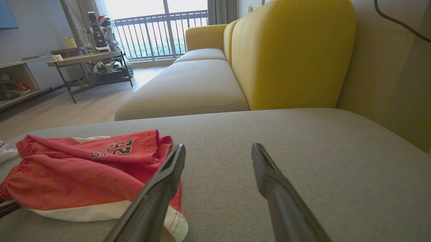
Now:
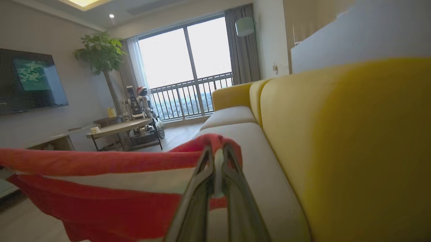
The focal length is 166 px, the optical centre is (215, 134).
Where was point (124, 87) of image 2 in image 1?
[83, 13]
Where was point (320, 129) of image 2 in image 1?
[258, 40]
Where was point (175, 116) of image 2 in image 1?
[144, 56]
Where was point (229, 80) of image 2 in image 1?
[204, 19]
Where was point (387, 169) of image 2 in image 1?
[290, 65]
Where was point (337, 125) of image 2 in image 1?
[266, 35]
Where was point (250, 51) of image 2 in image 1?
out of view
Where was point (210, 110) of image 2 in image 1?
[183, 52]
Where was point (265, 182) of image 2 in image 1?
[221, 87]
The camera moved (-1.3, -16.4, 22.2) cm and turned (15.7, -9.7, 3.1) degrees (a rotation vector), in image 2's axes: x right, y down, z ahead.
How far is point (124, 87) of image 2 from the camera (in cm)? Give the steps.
In image 1: (83, 13)
Lens distortion: too large to triangulate
Depth by eye ≈ 370.6 cm
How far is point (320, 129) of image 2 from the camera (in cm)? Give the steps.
In image 1: (258, 40)
Lens distortion: small
Without the rotation = (258, 40) rotated by (-15.7, 9.7, -3.1) degrees = (279, 87)
Parallax in y = 87 - 129 = -42 px
Pixels from centre = 87 - 134 = -47 px
Depth = (focal length · move down - pixels from centre · move ahead) / parallax = (166 · (-16.4) - (-47) · 22.2) / (-42) = (-2722.4 - (-1043.4)) / (-42) = -1679 / (-42) = 40.0 cm
